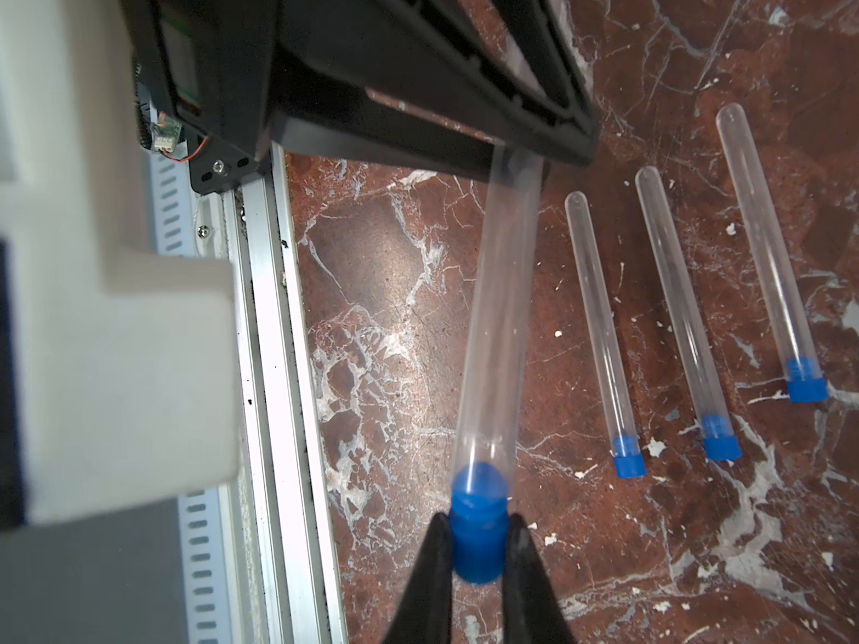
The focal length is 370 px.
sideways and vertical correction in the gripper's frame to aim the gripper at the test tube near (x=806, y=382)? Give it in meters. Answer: It's 0.170 m to the right and 0.025 m down.
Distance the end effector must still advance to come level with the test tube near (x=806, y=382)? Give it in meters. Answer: About 0.096 m along the axis.
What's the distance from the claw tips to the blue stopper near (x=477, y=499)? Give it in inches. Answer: I'd put it at 0.6 in.
